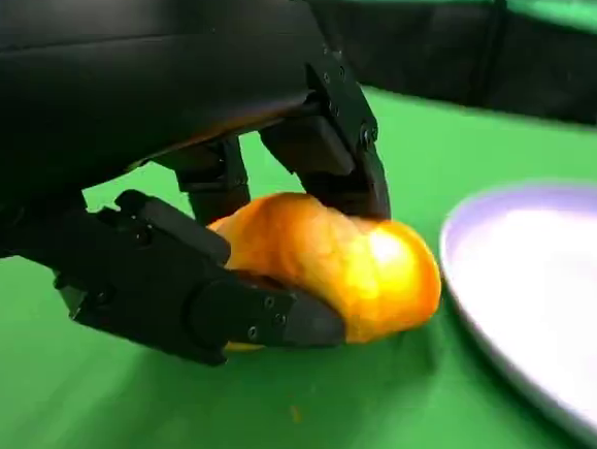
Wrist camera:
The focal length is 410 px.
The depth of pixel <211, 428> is 15 cm.
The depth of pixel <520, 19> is 74 cm.
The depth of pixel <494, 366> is 16 cm.
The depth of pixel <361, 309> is 13 cm.
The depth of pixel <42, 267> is 23 cm.
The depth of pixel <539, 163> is 37 cm.
